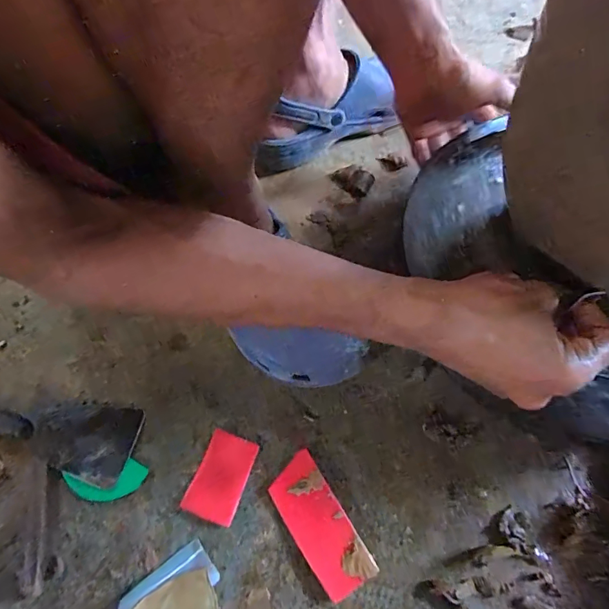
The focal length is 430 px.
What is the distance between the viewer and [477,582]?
0.347 m

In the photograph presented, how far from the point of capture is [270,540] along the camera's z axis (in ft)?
1.196

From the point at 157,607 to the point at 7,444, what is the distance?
20.2 centimetres

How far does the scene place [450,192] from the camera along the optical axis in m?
0.413

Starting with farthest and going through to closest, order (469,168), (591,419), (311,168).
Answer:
(311,168)
(469,168)
(591,419)

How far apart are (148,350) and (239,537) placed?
0.201 m

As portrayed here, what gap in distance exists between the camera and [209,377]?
0.431 meters

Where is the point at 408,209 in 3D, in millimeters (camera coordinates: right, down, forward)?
(98, -89, 405)

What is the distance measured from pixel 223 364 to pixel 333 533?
18.5 centimetres

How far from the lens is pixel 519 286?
10.57 inches

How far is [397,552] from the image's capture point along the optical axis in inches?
14.15

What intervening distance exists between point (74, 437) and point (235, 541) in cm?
17.9

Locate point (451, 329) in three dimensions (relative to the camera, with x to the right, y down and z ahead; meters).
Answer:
(0.090, 0.015, 0.264)

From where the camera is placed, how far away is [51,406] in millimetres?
418

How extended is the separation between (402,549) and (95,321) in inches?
14.66

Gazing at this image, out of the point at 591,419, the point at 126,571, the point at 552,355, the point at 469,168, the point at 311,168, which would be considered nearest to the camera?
the point at 552,355

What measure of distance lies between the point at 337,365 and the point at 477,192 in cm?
21.3

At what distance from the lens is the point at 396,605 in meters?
0.342

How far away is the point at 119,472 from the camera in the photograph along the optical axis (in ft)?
1.279

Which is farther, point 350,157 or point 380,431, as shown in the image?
point 350,157

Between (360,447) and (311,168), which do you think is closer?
(360,447)

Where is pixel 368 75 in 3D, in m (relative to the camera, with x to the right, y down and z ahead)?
(0.077, -0.274, 0.517)
